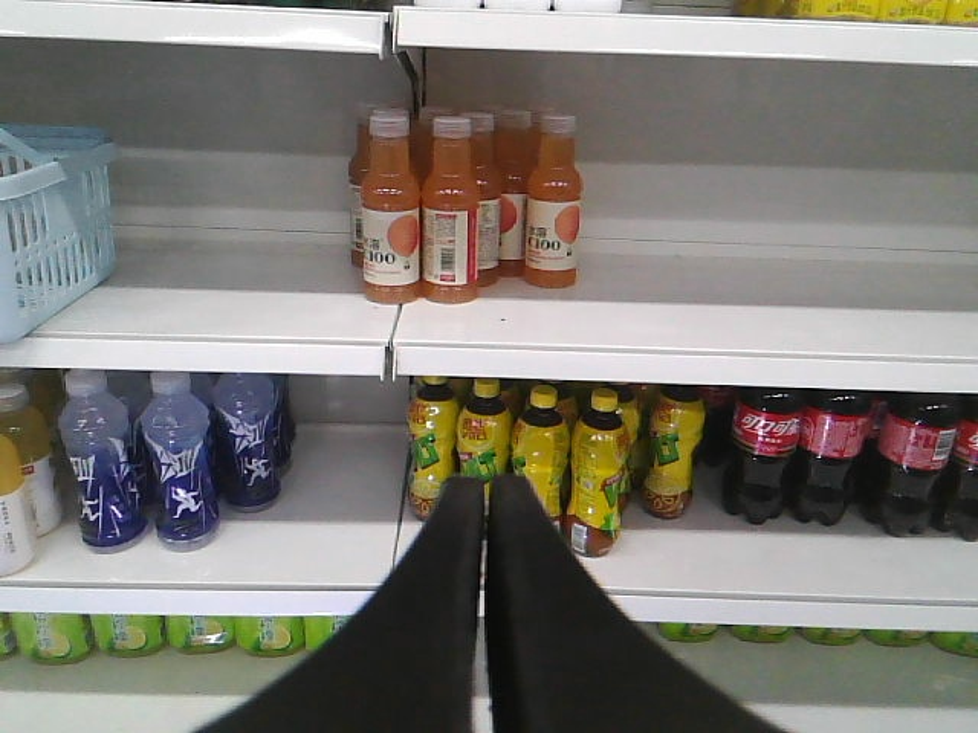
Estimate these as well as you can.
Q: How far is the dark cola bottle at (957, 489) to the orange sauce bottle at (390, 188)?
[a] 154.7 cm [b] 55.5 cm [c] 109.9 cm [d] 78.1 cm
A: d
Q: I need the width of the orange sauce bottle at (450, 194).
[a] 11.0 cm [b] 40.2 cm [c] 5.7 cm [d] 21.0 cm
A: c
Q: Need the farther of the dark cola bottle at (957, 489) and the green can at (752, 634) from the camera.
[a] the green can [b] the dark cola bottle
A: a
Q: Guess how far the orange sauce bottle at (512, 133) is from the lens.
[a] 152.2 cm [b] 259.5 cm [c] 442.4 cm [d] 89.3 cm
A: d
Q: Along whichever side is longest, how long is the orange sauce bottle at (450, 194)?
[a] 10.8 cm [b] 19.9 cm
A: b
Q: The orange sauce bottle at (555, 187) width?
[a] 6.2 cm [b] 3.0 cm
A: a
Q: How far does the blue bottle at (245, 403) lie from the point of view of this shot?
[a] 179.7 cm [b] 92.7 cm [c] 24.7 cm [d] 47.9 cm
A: b
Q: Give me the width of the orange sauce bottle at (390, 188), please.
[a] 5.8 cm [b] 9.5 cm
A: a
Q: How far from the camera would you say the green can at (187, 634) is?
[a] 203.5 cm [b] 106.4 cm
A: b
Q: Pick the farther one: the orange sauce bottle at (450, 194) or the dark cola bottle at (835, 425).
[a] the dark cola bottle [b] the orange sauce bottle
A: a
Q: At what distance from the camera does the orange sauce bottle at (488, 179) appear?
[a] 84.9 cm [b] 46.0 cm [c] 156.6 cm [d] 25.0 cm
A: a
